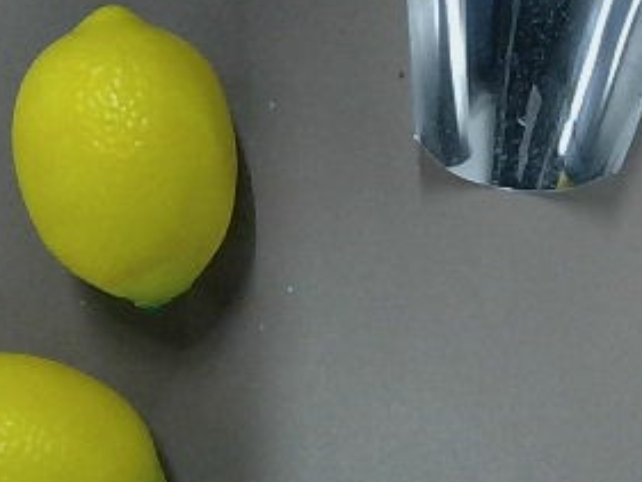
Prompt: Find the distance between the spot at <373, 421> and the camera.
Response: Its depth is about 38.1 cm.

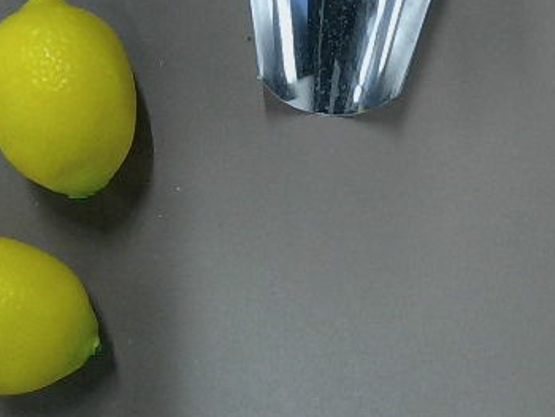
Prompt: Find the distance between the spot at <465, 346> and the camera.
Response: Its depth is about 38.1 cm.

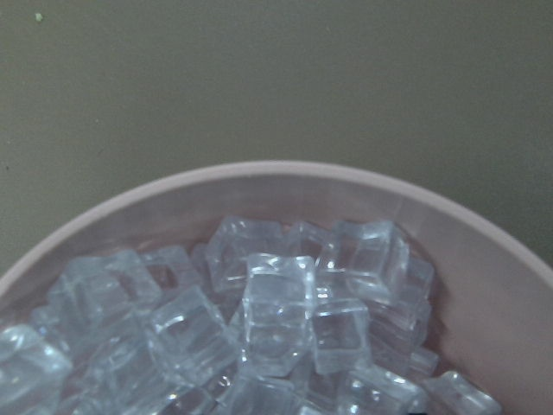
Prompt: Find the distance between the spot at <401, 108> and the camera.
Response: Its depth is about 20.3 cm.

